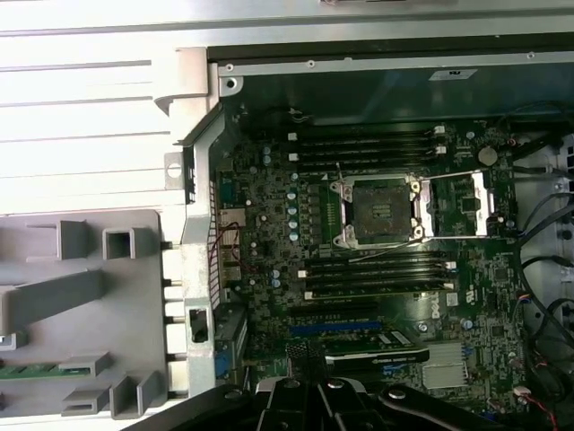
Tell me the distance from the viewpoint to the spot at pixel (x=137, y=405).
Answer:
13.4 inches.
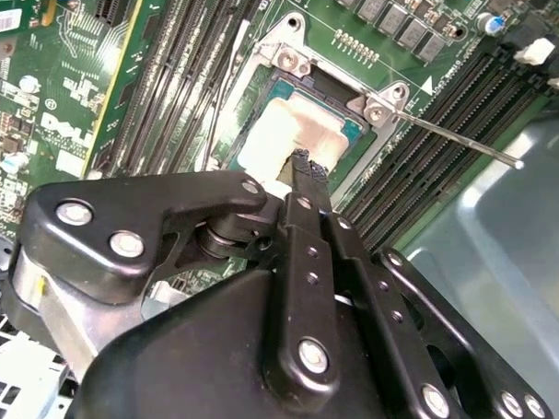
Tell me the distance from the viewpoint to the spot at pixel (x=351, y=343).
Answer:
3.2 inches.
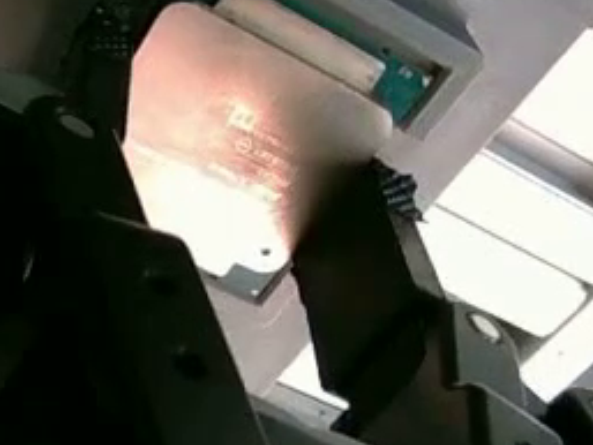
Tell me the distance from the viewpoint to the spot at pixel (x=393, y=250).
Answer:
5.4 inches.
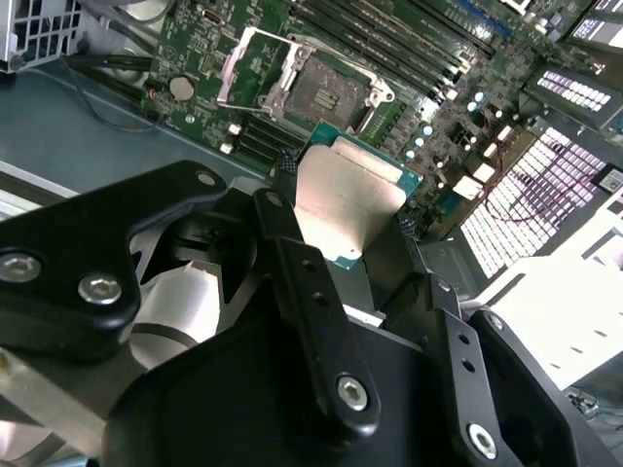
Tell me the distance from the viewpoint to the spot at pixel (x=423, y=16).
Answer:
11.7 inches.
